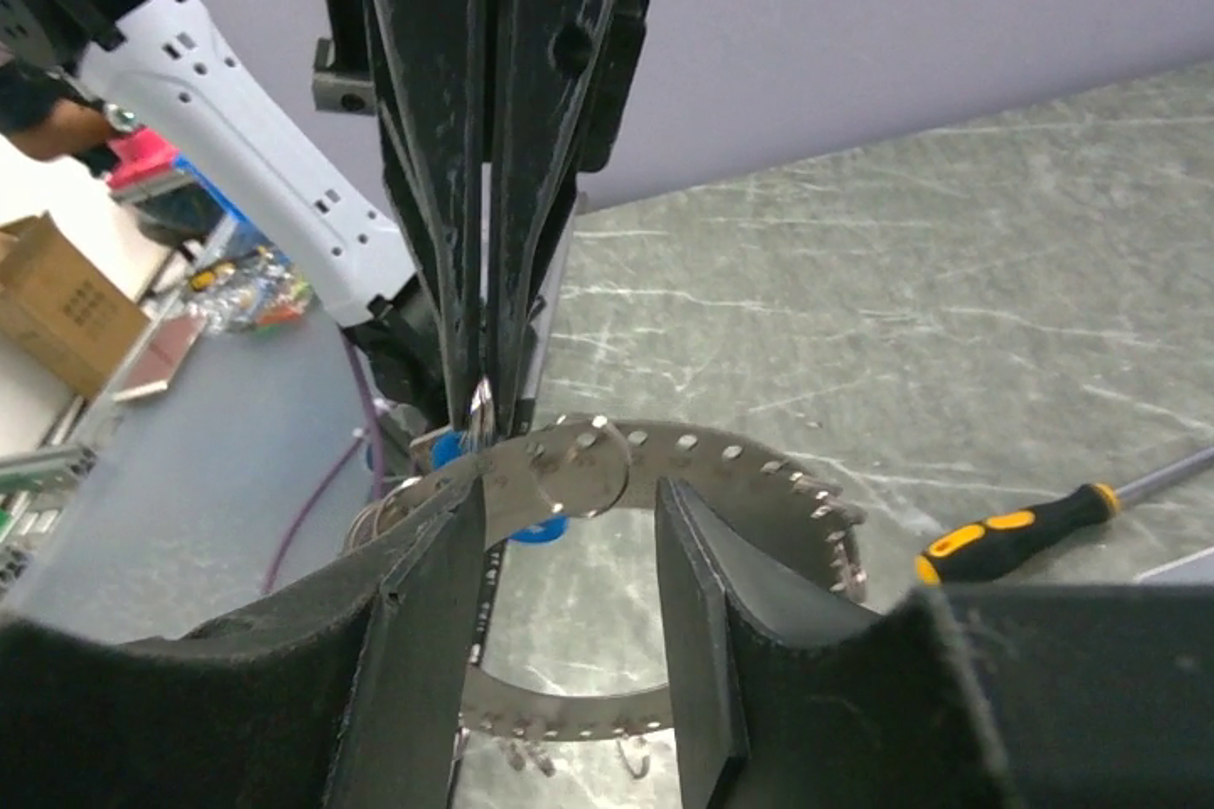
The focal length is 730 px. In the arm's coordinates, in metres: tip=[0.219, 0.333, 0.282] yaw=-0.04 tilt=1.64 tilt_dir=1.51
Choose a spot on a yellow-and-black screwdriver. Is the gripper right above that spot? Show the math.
Yellow-and-black screwdriver: pixel (982, 551)
Going straight down, the gripper lands: below the picture
Offset right in the picture ≈ 0.123 m
Offset up in the picture ≈ 0.108 m
Picture right, in the arm's axes = (cos(yaw), sin(yaw)) = (cos(-0.04), sin(-0.04)) = (0.999, -0.040)
Picture up, in the arm's axes = (-sin(yaw), cos(yaw)) = (0.040, 0.999)
Move = offset right · picture right + offset up · picture up = 0.123 · (0.999, -0.040) + 0.108 · (0.040, 0.999) = (0.127, 0.103) m
Target = tip + move = (0.219, 0.333) + (0.127, 0.103) = (0.346, 0.436) m
Distance to move = √(0.127² + 0.103²) = 0.164 m
Lined up (within 0.02 m)? 0.164 ≥ 0.02, so no
